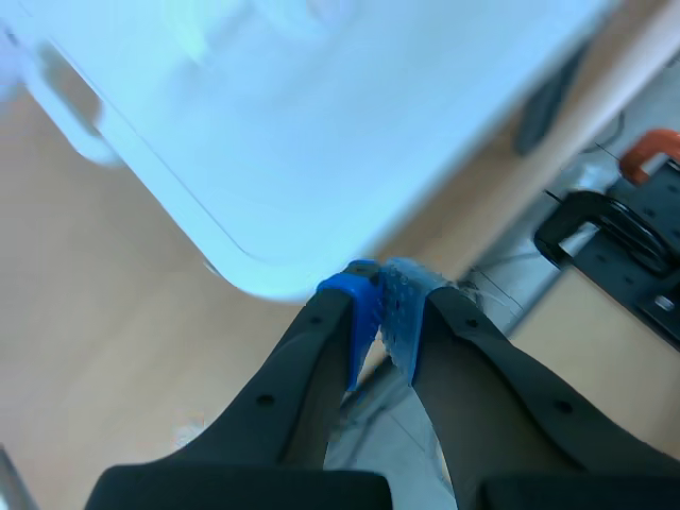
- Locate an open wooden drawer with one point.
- I don't see an open wooden drawer.
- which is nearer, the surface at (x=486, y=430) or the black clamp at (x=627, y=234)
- The surface at (x=486, y=430).
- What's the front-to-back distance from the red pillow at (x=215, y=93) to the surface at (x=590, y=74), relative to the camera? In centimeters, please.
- I don't see a red pillow.
